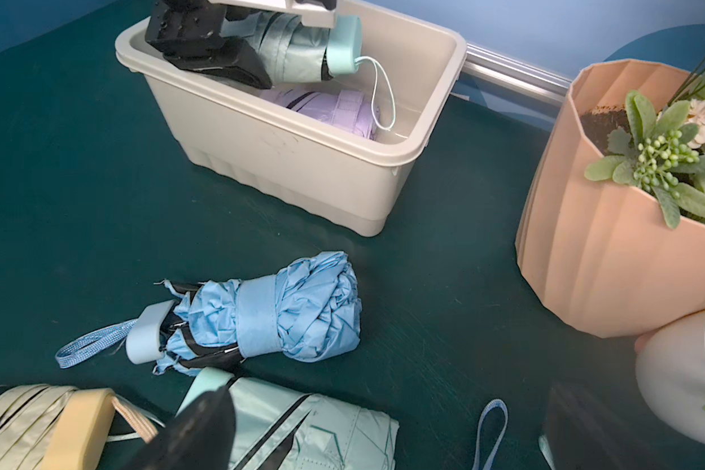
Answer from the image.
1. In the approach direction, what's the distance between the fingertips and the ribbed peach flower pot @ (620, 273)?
0.179 meters
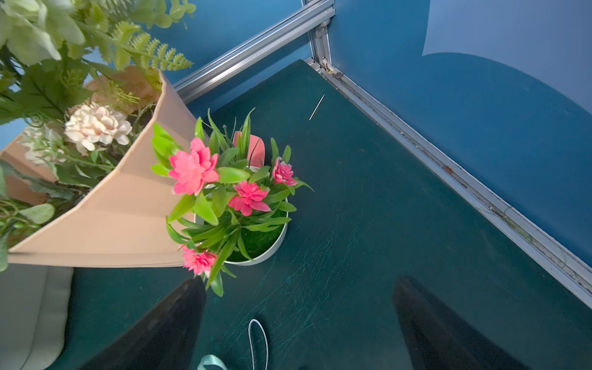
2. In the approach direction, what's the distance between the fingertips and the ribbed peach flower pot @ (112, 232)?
0.073 meters
